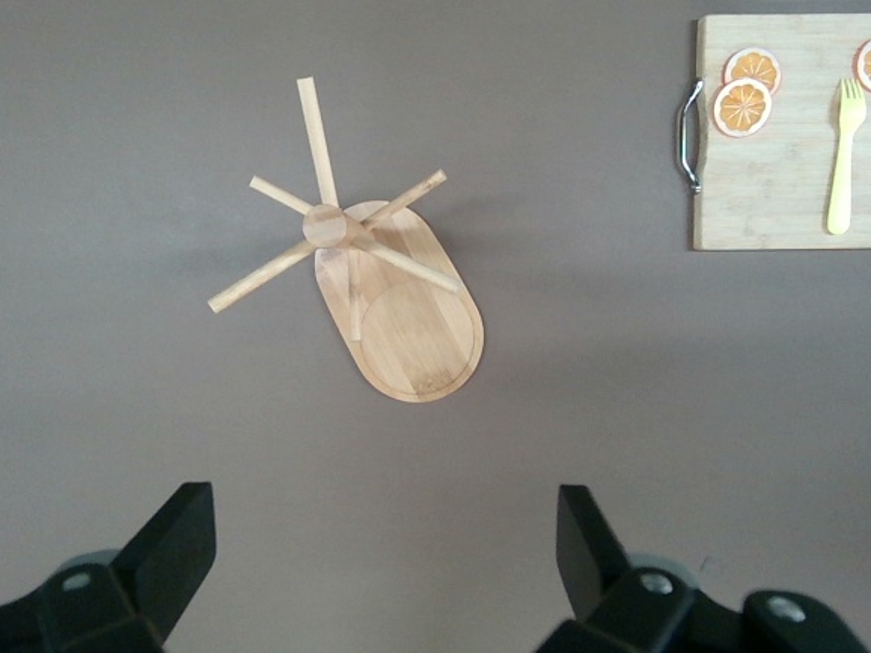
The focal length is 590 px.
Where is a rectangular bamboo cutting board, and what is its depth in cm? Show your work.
Position in the image: (764, 199)
Opposite edges: (796, 15), (796, 248)
Size in the image = 248 - 15 = 233 px
Physical size ≈ 23.6 cm
Distance from the camera = focal length * physical size / size in the image = 590 * 23.6 / 233 = 59.8 cm
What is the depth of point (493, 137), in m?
0.608
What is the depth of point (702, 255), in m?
0.623
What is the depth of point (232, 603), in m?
0.642
